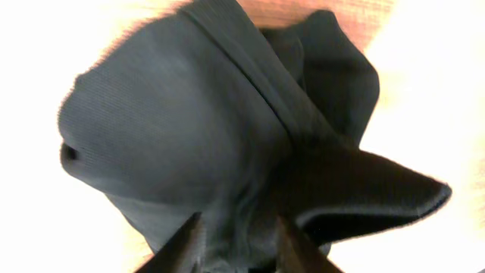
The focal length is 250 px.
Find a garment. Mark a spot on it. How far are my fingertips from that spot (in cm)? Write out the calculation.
Where the fingertips would meet: at (240, 224), depth ~ 9.5 cm
Garment: at (214, 118), depth ~ 15.3 cm
Forward = object depth - fingertip depth = 15.3 - 9.5 = 5.8 cm
Right of the fingertips ~ -1.6 cm
Down from the fingertips ~ -4.5 cm
Distance = sqrt(forward**2 + right**2 + down**2) = sqrt(5.8**2 + (-1.6)**2 + (-4.5)**2) = 7.5 cm
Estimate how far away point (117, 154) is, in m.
0.143
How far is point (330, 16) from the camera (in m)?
0.178
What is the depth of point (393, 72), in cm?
22.9
